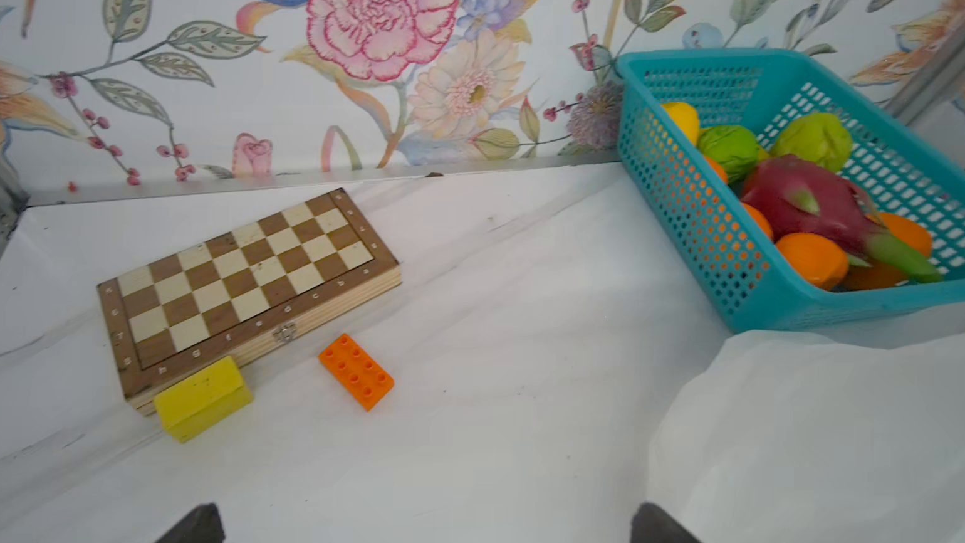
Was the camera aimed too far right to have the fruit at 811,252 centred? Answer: No
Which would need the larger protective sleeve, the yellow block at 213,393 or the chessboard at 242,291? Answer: The chessboard
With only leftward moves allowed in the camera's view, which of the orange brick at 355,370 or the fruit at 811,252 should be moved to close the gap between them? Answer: The fruit
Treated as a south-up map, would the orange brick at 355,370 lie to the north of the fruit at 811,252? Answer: Yes
